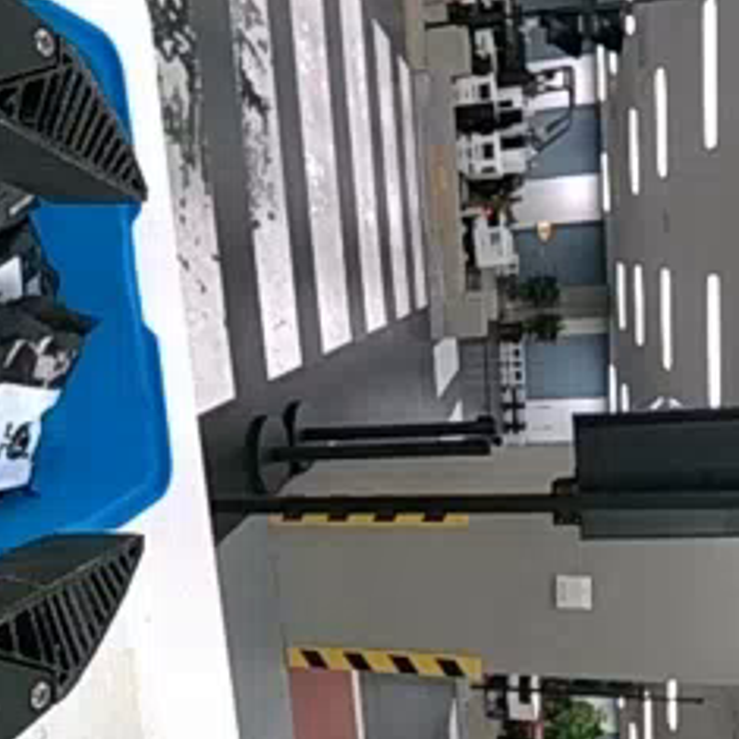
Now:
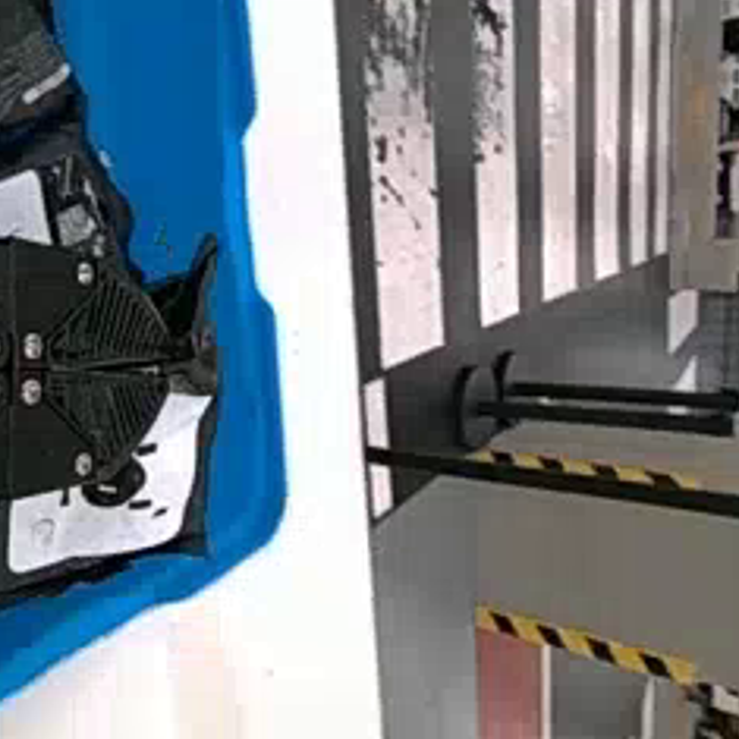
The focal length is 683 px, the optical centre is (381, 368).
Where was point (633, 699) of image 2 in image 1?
[441, 724]
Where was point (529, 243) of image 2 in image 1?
[306, 301]
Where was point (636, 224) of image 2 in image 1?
[398, 281]
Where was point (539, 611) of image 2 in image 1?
[343, 641]
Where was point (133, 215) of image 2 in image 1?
[58, 278]
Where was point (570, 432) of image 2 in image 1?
[357, 468]
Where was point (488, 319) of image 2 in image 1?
[274, 372]
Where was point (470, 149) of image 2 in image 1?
[246, 217]
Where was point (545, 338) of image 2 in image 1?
[327, 387]
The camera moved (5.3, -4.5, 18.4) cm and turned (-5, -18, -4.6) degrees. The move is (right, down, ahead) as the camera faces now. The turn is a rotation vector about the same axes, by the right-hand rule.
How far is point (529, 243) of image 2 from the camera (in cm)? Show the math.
Same point in image 1: (306, 301)
Lens distortion: small
Without the rotation = (306, 301) rotated by (5, 18, 4.6) degrees = (532, 241)
Parallax in x = 532 − 529 = 3 px, too small to triangulate
Depth by eye ≈ 300.4 cm
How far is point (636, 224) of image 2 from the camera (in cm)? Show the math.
Same point in image 1: (398, 281)
Lens distortion: small
Without the rotation = (398, 281) rotated by (5, 18, 4.6) degrees = (634, 223)
Parallax in x = 634 − 636 = -2 px, too small to triangulate
Depth by eye ≈ 483.8 cm
